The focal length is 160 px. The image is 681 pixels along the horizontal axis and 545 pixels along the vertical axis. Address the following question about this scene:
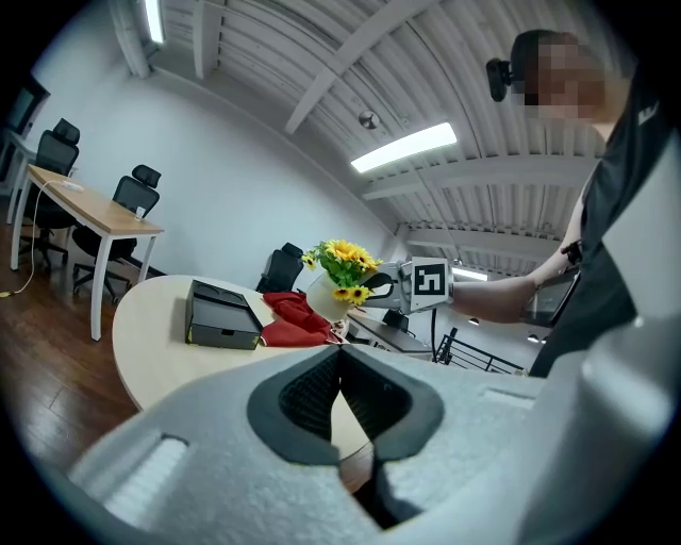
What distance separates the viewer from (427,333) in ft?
16.690

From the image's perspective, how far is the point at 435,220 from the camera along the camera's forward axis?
284.7 centimetres

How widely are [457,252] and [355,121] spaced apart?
285.1cm

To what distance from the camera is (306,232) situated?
2.500 m

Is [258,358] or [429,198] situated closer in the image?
[258,358]

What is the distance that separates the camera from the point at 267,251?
2.256 m

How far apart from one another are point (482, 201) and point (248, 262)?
3541 millimetres

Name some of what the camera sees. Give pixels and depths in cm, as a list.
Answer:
- tray (221,316): 37.5 cm
- held flower (341,271): 29.7 cm

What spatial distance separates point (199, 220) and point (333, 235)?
2.041 meters

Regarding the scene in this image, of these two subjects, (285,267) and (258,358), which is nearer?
(258,358)

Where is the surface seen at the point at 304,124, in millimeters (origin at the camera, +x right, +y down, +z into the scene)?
(-559, -2286, 1971)

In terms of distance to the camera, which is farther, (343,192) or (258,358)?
(343,192)

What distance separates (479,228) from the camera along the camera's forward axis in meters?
2.330

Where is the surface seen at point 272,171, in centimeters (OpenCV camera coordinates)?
(-98.1, -142.7, 202.3)

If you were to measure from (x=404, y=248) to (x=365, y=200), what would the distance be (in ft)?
4.659

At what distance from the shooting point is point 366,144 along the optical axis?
1946 millimetres

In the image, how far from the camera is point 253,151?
1.804 m

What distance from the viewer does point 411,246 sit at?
3.787 metres
